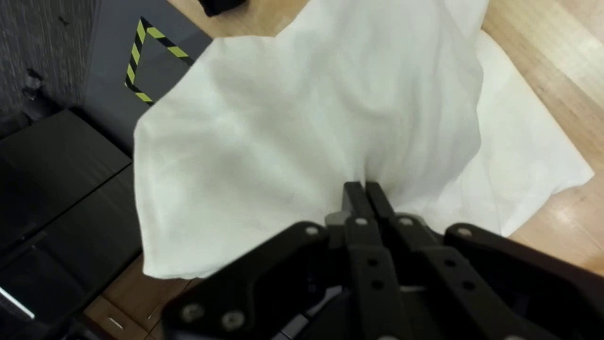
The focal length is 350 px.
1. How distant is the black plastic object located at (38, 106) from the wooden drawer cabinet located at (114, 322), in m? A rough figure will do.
around 1.45 m
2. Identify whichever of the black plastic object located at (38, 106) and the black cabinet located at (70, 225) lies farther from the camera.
the black plastic object
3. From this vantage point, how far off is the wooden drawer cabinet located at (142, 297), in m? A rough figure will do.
around 2.04 m
